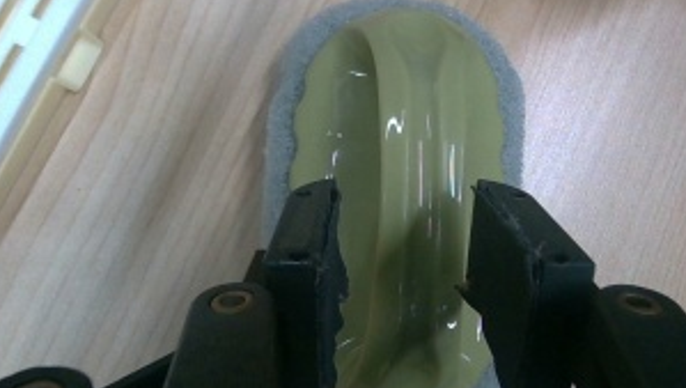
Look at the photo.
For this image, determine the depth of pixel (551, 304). approx. 3 in
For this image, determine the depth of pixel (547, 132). approx. 7 in
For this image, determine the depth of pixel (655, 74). approx. 7 in
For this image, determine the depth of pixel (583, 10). approx. 7 in
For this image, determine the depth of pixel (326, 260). approx. 3 in
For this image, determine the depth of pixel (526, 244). approx. 3 in
